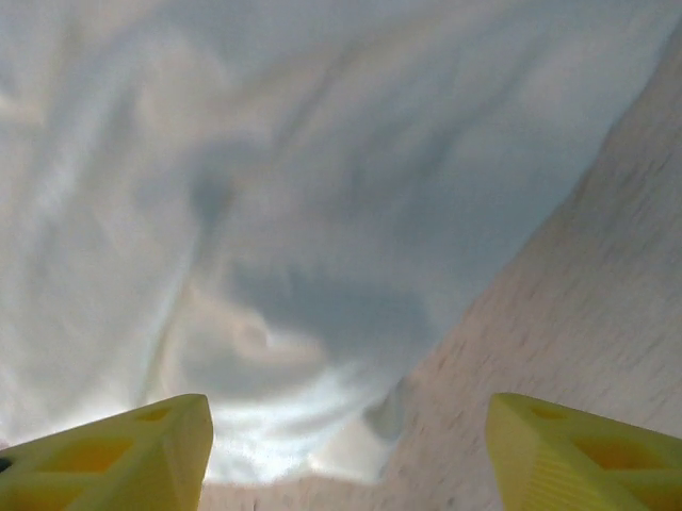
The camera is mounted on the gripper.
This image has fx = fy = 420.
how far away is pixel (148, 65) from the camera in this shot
174 millimetres, roughly.
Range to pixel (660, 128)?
Looks like 180 millimetres.
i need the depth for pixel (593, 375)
Estimated at 194 millimetres.
